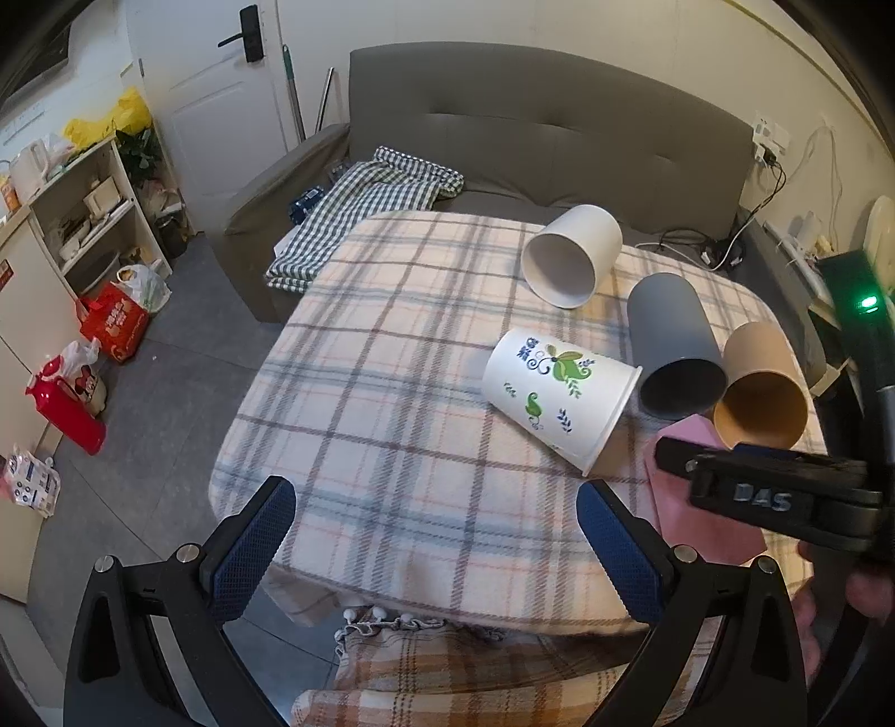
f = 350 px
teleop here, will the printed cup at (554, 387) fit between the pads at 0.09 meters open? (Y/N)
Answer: Y
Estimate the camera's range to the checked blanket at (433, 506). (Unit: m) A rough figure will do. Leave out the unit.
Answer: 0.19
